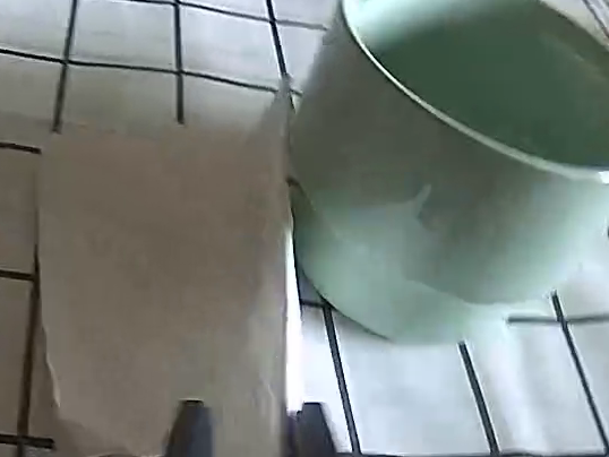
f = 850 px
If the white paper tissue were knocked straight sideways toward the closer of the photo's left and right edges, which edge would it head for, left or right? -> left
Of the left or right border of the picture, which does the pale green mug sit nearer to? -> right
With x increasing to the right across the image, is the x-coordinate of the white paper tissue greater than that of the pale green mug? -> no
With a dark bar growing down from the image's top, would the white paper tissue stay uncovered longer than the pale green mug? -> yes
